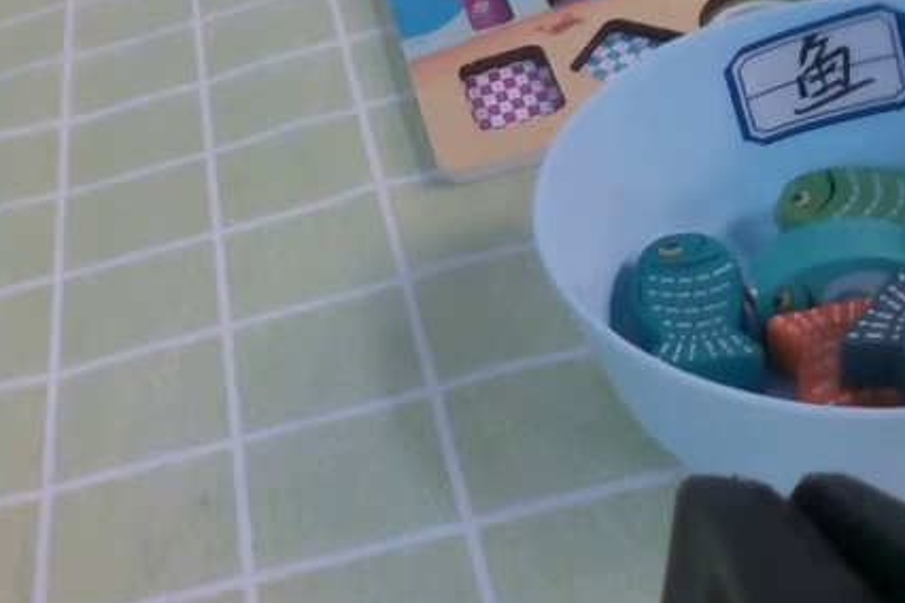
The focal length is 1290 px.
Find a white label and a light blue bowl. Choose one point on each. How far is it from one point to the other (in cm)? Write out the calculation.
White label: pixel (844, 66), depth ≈ 29.1 cm
Light blue bowl: pixel (689, 145), depth ≈ 30.0 cm
Gap across the image ≈ 3.6 cm
Depth gap = 30.0 - 29.1 = 0.9 cm
Distance = √(gap across the image² + depth gap²) = √(3.6² + 0.9²) = 3.7 cm
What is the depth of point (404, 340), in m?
0.32
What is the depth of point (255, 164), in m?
0.39
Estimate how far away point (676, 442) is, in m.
0.25
